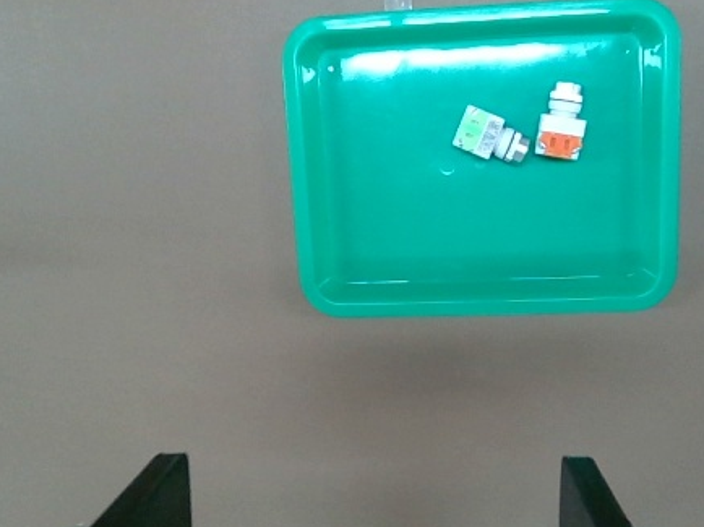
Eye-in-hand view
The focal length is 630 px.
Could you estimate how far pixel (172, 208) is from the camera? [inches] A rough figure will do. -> Close to 24 in.
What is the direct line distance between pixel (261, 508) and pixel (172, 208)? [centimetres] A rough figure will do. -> Approximately 32 cm.
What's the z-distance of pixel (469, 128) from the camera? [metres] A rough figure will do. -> About 0.54 m from the camera.
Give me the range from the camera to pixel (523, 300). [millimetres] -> 540 mm from the camera.
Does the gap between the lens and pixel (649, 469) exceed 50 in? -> nope
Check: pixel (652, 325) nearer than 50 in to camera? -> yep
